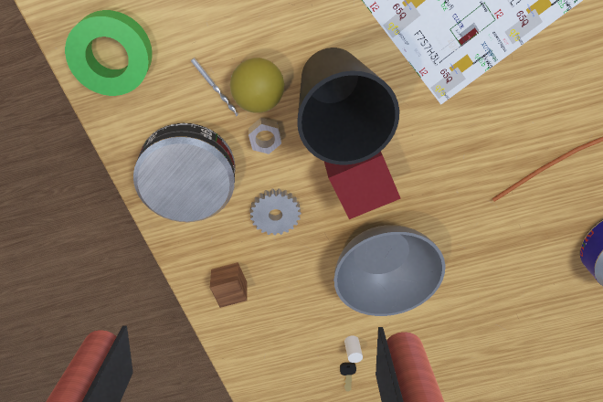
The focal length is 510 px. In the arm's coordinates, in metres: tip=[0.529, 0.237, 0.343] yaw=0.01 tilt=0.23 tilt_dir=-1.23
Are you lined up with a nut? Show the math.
Nut: at (264, 144)
Spot straight below the gripper: (248, 10)
Gap right in the picture ≈ 0.009 m
Gap up in the picture ≈ -0.112 m
Picture right, in the arm's axes = (cos(yaw), sin(yaw)) = (cos(0.01), sin(0.01)) = (1.000, 0.010)
Picture up, in the arm's axes = (-sin(yaw), cos(yaw)) = (-0.010, 1.000)
Move = gap right × picture right + gap up × picture up = 0.009 × (1.000, 0.010) + (-0.112) × (-0.010, 1.000) = (0.010, -0.112) m
Target = tip + move = (0.529, 0.237) + (0.010, -0.112) = (0.539, 0.125) m
Length of the move = √(0.010² + (-0.112)²) = 0.112 m
Lined up (within 0.02 m)? 0.112 ≥ 0.02, so no
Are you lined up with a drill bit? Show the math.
Drill bit: at (213, 84)
Spot straight below the gripper: (248, 10)
Gap right in the picture ≈ -0.031 m
Gap up in the picture ≈ -0.057 m
Picture right, in the arm's axes = (cos(yaw), sin(yaw)) = (cos(0.01), sin(0.01)) = (1.000, 0.010)
Picture up, in the arm's axes = (-sin(yaw), cos(yaw)) = (-0.010, 1.000)
Move = gap right × picture right + gap up × picture up = -0.031 × (1.000, 0.010) + (-0.057) × (-0.010, 1.000) = (-0.030, -0.057) m
Target = tip + move = (0.529, 0.237) + (-0.030, -0.057) = (0.499, 0.180) m
Length of the move = √((-0.030)² + (-0.057)²) = 0.064 m
Lined up (within 0.02 m)? 0.064 ≥ 0.02, so no
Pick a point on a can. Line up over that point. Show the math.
Can: at (185, 173)
Spot straight below the gripper: (248, 10)
Gap right in the picture ≈ -0.058 m
Gap up in the picture ≈ -0.121 m
Picture right, in the arm's axes = (cos(yaw), sin(yaw)) = (cos(0.01), sin(0.01)) = (1.000, 0.010)
Picture up, in the arm's axes = (-sin(yaw), cos(yaw)) = (-0.010, 1.000)
Move = gap right × picture right + gap up × picture up = -0.058 × (1.000, 0.010) + (-0.121) × (-0.010, 1.000) = (-0.057, -0.122) m
Target = tip + move = (0.529, 0.237) + (-0.057, -0.122) = (0.472, 0.115) m
Length of the move = √((-0.057)² + (-0.122)²) = 0.135 m
Lined up before the move (within 0.02 m)? 0.135 ≥ 0.02, so no
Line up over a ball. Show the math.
Ball: at (257, 85)
Spot straight below the gripper: (248, 10)
Gap right in the picture ≈ 0.005 m
Gap up in the picture ≈ -0.045 m
Picture right, in the arm's axes = (cos(yaw), sin(yaw)) = (cos(0.01), sin(0.01)) = (1.000, 0.010)
Picture up, in the arm's axes = (-sin(yaw), cos(yaw)) = (-0.010, 1.000)
Move = gap right × picture right + gap up × picture up = 0.005 × (1.000, 0.010) + (-0.045) × (-0.010, 1.000) = (0.005, -0.045) m
Target = tip + move = (0.529, 0.237) + (0.005, -0.045) = (0.534, 0.192) m
Length of the move = √(0.005² + (-0.045)²) = 0.045 m
Lined up before the move (within 0.02 m)? 0.045 ≥ 0.02, so no
